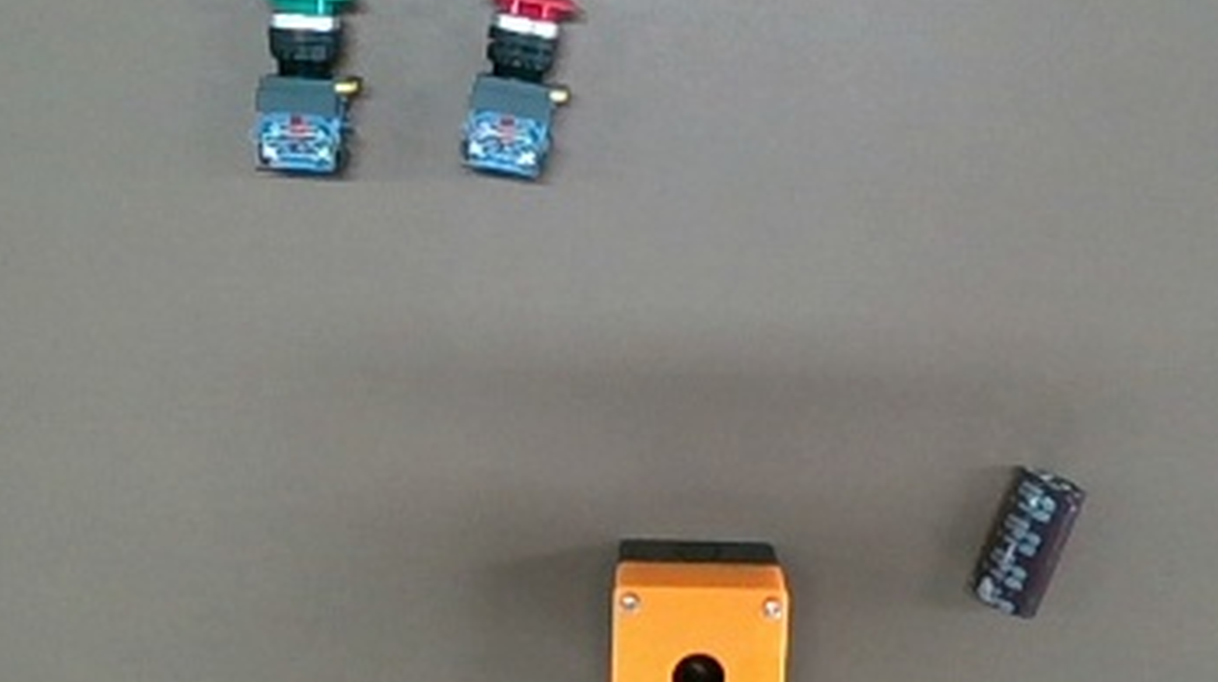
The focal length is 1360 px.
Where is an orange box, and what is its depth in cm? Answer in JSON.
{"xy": [701, 613], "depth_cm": 56.1}
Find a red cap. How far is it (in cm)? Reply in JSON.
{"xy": [523, 1], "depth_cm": 56.5}
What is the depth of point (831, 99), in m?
0.597
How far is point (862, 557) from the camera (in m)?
0.624
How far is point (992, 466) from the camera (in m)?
0.620
